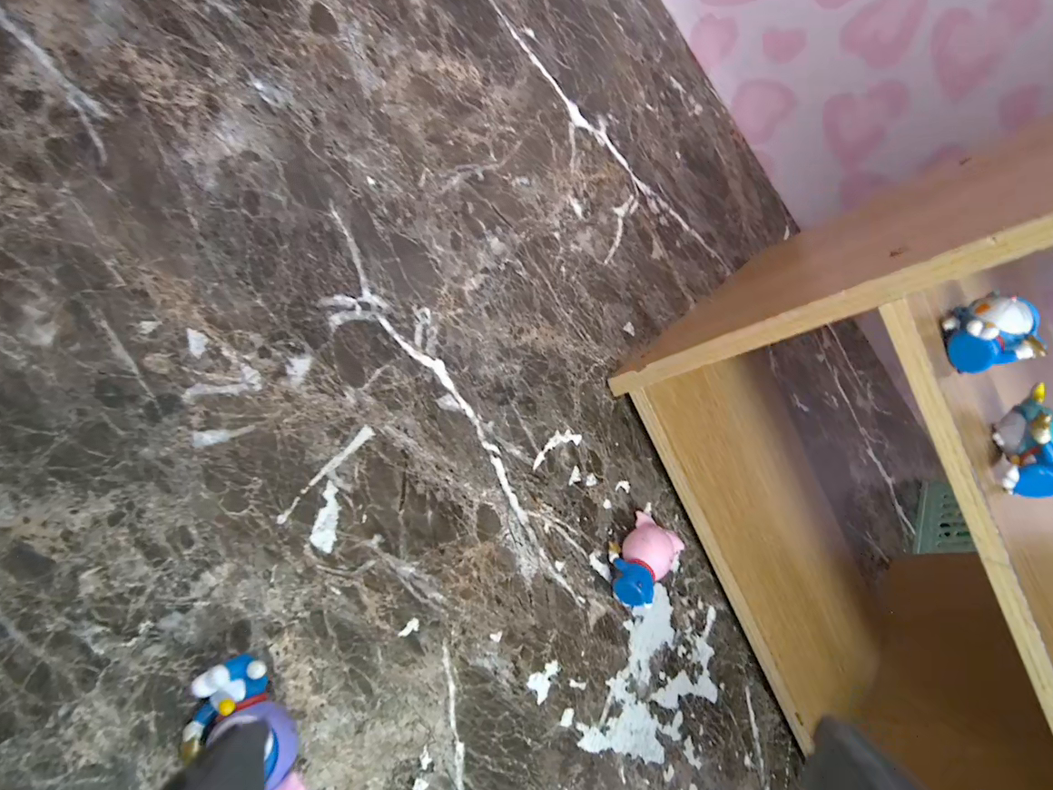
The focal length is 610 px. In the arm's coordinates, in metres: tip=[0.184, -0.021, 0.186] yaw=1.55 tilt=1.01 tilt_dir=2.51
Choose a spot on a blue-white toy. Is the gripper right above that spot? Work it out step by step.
Blue-white toy: at (232, 695)
Where the gripper would land: (230, 677)
Gap right in the image: about 0.002 m
Gap up in the image: about -0.005 m
Image right, in the arm's axes = (cos(yaw), sin(yaw)) = (cos(1.55), sin(1.55)) = (0.021, 1.000)
Image up, in the arm's axes = (-sin(yaw), cos(yaw)) = (-1.000, 0.021)
Move = gap right * image right + gap up * image up = 0.002 * (0.021, 1.000) + (-0.005) * (-1.000, 0.021) = (0.005, 0.002) m
Goal = tip + move = (0.184, -0.021) + (0.005, 0.002) = (0.189, -0.019) m
Length of the move = sqrt(0.005^2 + 0.002^2) = 0.005 m
Lined up (within 0.02 m)? 0.005 < 0.02, so yes
